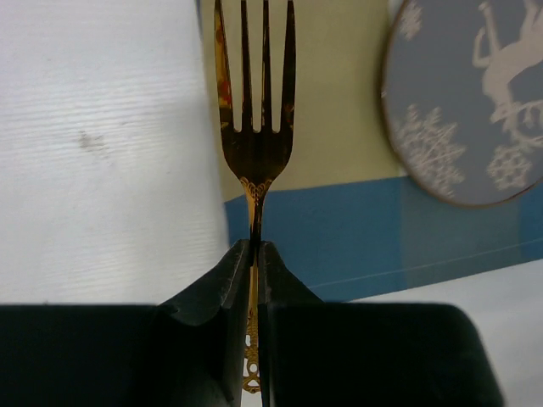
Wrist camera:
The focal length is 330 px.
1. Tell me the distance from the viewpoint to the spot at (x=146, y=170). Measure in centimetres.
24.0 cm
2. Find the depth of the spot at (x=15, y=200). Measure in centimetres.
22.5 cm
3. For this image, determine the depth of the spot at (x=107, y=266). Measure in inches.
9.8 in
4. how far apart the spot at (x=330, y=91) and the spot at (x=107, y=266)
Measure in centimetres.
21.6 cm
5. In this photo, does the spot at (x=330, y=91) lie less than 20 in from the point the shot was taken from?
yes
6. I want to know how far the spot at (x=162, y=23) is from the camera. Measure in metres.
0.220 m
